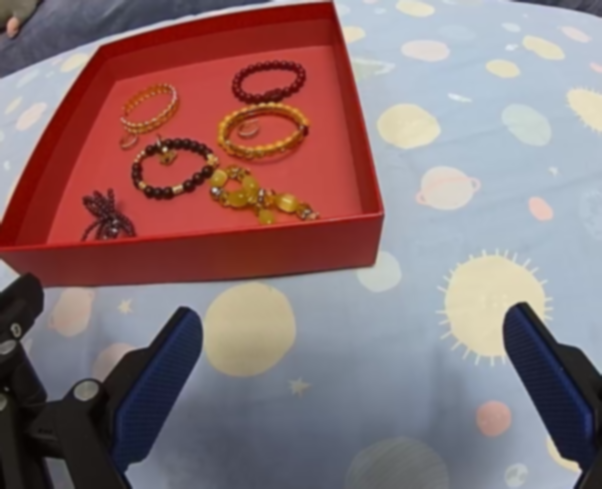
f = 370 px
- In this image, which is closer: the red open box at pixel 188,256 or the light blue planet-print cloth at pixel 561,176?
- The red open box
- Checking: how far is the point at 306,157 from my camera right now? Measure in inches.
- ~9.9 inches
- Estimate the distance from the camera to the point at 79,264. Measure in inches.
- ~7.5 inches
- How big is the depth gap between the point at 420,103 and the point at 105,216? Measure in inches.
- ~1.4 inches
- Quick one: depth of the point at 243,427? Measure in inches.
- ~6.7 inches
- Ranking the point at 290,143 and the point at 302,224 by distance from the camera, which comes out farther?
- The point at 290,143
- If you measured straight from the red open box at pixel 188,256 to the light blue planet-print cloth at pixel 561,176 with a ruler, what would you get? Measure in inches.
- ~10.1 inches
